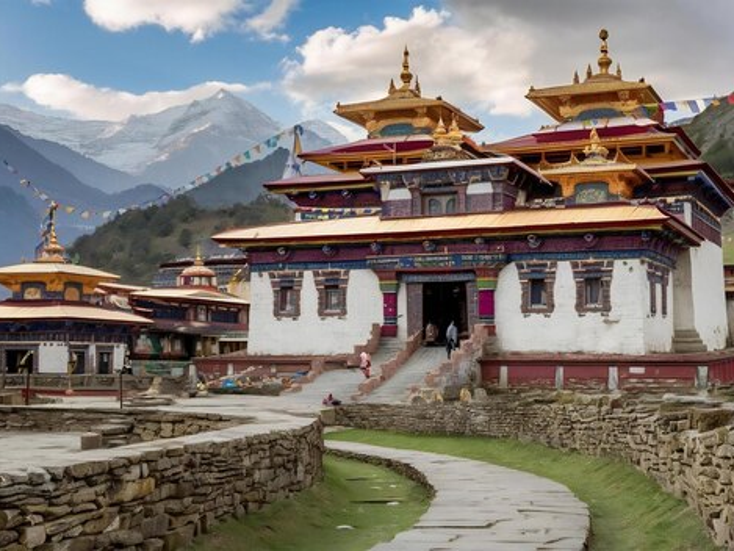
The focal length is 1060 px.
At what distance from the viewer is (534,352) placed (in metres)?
35.4

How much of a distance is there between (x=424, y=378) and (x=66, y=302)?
85.4 feet

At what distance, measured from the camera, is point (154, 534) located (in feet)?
33.9

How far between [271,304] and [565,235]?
37.9 feet

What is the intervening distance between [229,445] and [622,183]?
94.7 ft

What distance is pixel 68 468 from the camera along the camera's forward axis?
8991mm

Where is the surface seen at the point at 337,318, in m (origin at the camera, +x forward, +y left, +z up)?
(39.08, 1.09, -1.58)

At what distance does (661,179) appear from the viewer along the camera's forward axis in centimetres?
4064

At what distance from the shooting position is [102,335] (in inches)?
2050

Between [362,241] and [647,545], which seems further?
[362,241]

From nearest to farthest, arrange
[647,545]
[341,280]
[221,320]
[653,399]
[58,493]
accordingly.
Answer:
[58,493] → [647,545] → [653,399] → [341,280] → [221,320]

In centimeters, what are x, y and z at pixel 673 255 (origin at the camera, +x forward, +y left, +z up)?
(3888, -1134, 72)

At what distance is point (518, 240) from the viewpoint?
3601 centimetres

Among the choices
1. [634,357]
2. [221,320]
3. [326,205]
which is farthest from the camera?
[221,320]

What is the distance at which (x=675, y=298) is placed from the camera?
40211 millimetres

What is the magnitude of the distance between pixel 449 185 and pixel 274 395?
37.2ft

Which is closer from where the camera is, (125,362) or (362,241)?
(362,241)

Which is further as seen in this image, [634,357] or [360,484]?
[634,357]

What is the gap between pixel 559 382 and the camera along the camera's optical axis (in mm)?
33933

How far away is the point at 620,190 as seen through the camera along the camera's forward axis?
1522 inches

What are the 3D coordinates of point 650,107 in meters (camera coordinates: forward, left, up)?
(42.17, -11.35, 6.74)

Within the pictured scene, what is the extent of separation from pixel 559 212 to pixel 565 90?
12.8m

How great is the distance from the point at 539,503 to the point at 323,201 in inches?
1333
